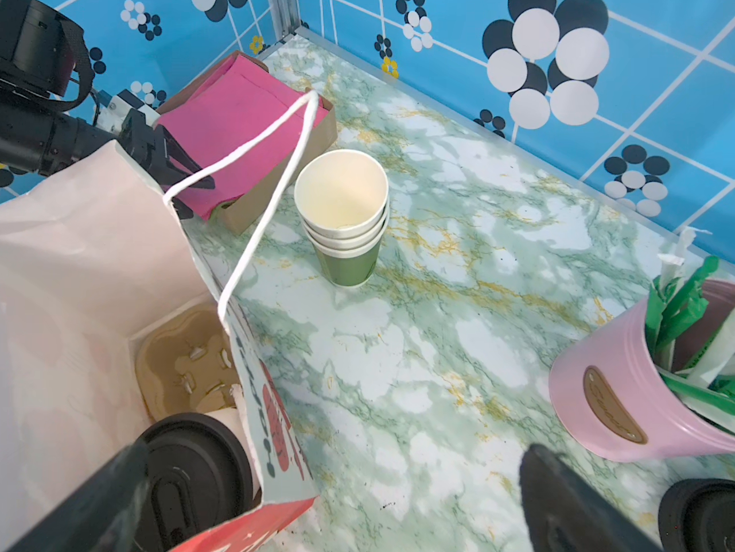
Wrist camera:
As shown by the wrist cam, the gripper reaches the black lid at (731, 534) in aim by moving down.
Relative to the end effector, the black lid at (731, 534) falls on the right.
Ignoring sideways offset, the black lid at (731, 534) is ahead of the fingertips along the approach axis by 11.1cm.
